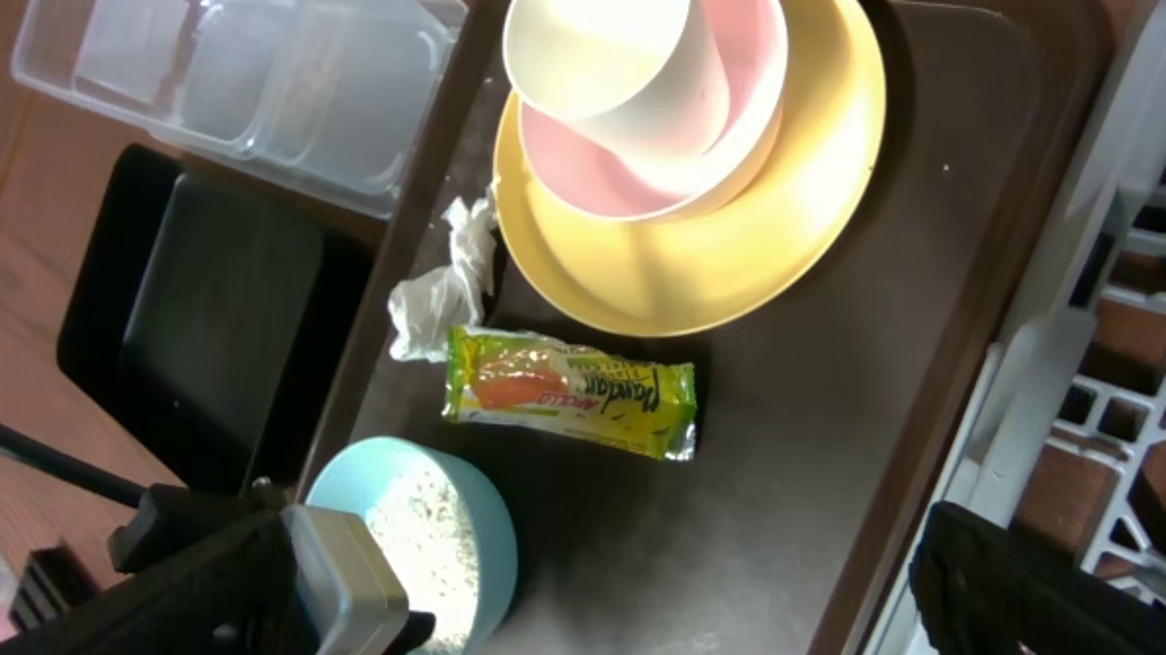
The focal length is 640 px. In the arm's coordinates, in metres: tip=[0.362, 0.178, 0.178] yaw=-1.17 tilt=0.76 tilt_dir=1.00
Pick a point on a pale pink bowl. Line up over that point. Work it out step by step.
Pale pink bowl: at (613, 188)
Spot straight below the gripper: (810, 491)
Offset right in the picture: about -0.078 m
Offset up in the picture: about 0.134 m
Picture right, in the arm's axes = (cos(yaw), sin(yaw)) = (cos(-1.17), sin(-1.17)) = (0.390, -0.921)
Picture up, in the arm's axes = (-sin(yaw), cos(yaw)) = (0.921, 0.390)
Move = offset right * picture right + offset up * picture up = -0.078 * (0.390, -0.921) + 0.134 * (0.921, 0.390) = (0.093, 0.124) m
Target = tip + move = (0.362, 0.178) + (0.093, 0.124) = (0.455, 0.302) m
Length of the move = sqrt(0.093^2 + 0.124^2) = 0.155 m
Lined up before moving (within 0.02 m)? 0.155 >= 0.02, so no
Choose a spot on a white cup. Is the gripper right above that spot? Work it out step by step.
White cup: at (609, 43)
Spot straight below the gripper: (810, 491)
Offset right in the picture: about -0.049 m
Offset up in the picture: about 0.162 m
Picture right, in the arm's axes = (cos(yaw), sin(yaw)) = (cos(-1.17), sin(-1.17)) = (0.390, -0.921)
Picture up, in the arm's axes = (-sin(yaw), cos(yaw)) = (0.921, 0.390)
Move = offset right * picture right + offset up * picture up = -0.049 * (0.390, -0.921) + 0.162 * (0.921, 0.390) = (0.130, 0.108) m
Target = tip + move = (0.362, 0.178) + (0.130, 0.108) = (0.492, 0.286) m
Length of the move = sqrt(0.130^2 + 0.108^2) = 0.169 m
Lined up (within 0.02 m)? 0.169 >= 0.02, so no
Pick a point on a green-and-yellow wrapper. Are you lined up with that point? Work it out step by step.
Green-and-yellow wrapper: at (531, 382)
Spot straight below the gripper: (810, 491)
Offset right in the picture: about -0.128 m
Offset up in the picture: about 0.048 m
Picture right, in the arm's axes = (cos(yaw), sin(yaw)) = (cos(-1.17), sin(-1.17)) = (0.390, -0.921)
Picture up, in the arm's axes = (-sin(yaw), cos(yaw)) = (0.921, 0.390)
Move = offset right * picture right + offset up * picture up = -0.128 * (0.390, -0.921) + 0.048 * (0.921, 0.390) = (-0.006, 0.137) m
Target = tip + move = (0.362, 0.178) + (-0.006, 0.137) = (0.356, 0.315) m
Length of the move = sqrt((-0.006)^2 + 0.137^2) = 0.137 m
Lined up (within 0.02 m)? 0.137 >= 0.02, so no
